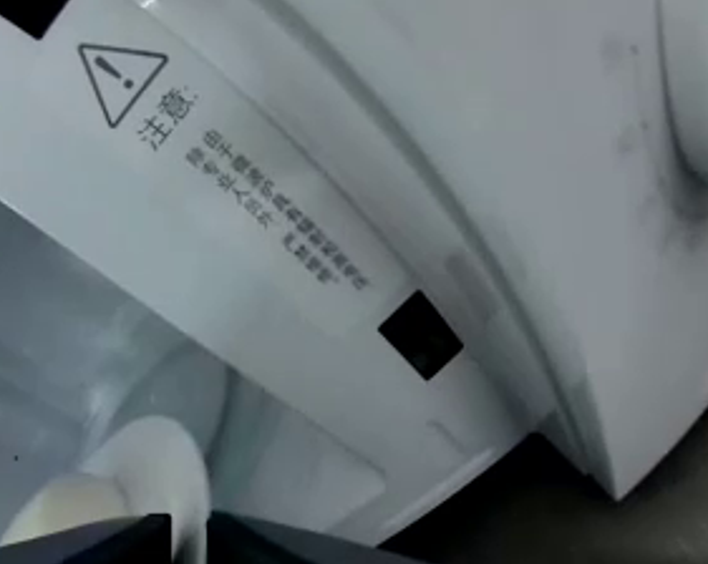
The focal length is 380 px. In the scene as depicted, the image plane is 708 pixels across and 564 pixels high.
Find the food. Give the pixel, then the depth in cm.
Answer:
(59,504), 9.6 cm

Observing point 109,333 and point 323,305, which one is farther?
point 109,333

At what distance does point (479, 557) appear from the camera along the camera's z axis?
0.120 metres

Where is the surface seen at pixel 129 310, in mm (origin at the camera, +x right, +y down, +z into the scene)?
(-204, 24, 309)

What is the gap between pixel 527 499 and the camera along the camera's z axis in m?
0.126

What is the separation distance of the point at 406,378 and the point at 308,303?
0.108ft

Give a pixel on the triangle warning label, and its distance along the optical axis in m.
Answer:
(134, 81), 0.047 m

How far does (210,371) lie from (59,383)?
22.7 cm

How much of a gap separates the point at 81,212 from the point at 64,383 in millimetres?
370

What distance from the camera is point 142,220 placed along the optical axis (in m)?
0.055

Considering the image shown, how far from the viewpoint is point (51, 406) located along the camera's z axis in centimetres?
29.2

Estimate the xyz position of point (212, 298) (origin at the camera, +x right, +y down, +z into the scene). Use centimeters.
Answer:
(-2.5, 0.3, 6.5)

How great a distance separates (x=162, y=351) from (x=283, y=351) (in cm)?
25.3

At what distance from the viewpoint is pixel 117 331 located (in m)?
0.309

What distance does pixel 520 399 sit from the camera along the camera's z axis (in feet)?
0.351

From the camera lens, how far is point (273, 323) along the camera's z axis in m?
0.072

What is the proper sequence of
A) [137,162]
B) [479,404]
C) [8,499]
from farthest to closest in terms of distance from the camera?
[8,499] > [479,404] > [137,162]

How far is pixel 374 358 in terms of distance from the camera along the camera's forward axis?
0.084 m

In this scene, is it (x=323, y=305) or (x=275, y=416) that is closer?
(x=323, y=305)
